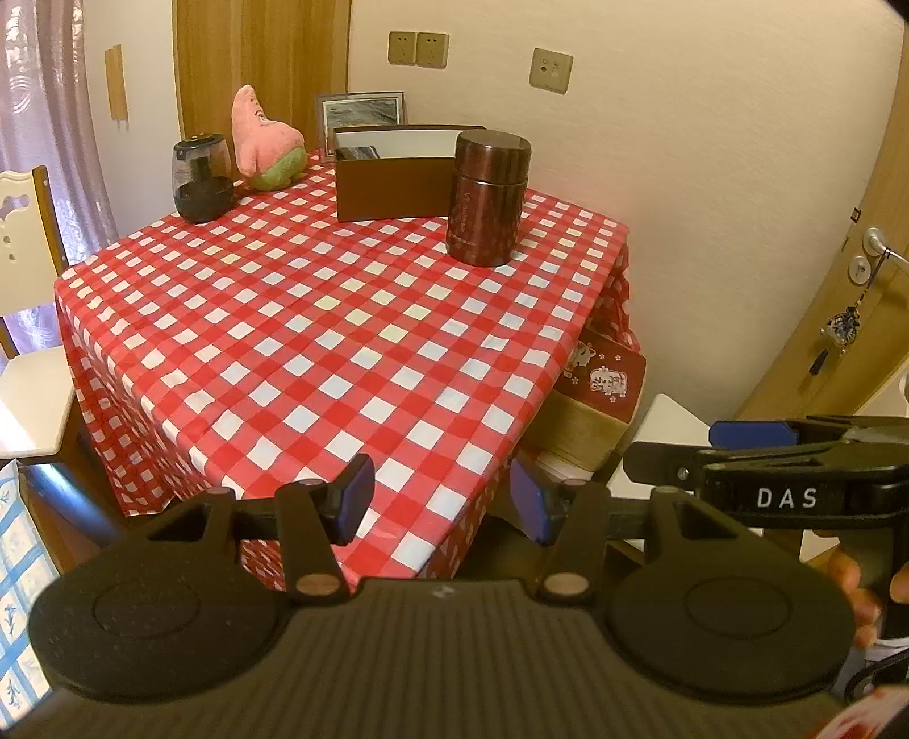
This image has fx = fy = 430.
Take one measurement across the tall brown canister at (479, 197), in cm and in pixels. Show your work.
True span ~ 10.3 cm
Edge pixels: (452, 194), (523, 203)
Apparent span = sqrt((523 - 452)**2 + (203 - 194)**2) = 72 px
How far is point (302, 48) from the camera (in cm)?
77.4
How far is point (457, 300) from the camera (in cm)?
57.1
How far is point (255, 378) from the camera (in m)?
0.43
